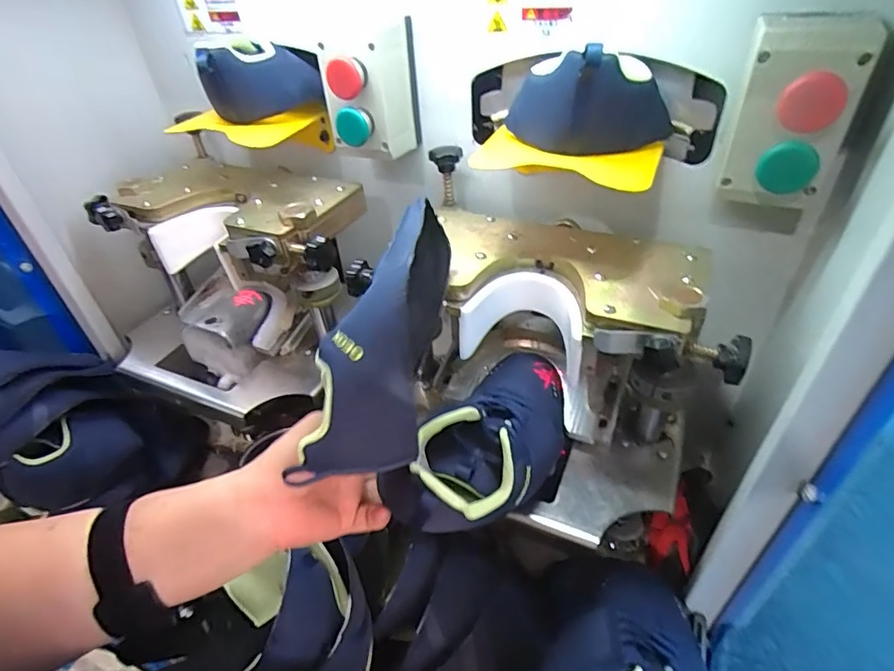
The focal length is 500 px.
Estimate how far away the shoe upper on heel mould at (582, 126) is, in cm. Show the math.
Edges: (467, 159), (661, 159)
Real size ≈ 16.5 cm
Size in pixels = 661 − 467 = 194 px
Depth = focal length × real size / size in pixels = 500 × 16.5 / 194 = 42.5 cm
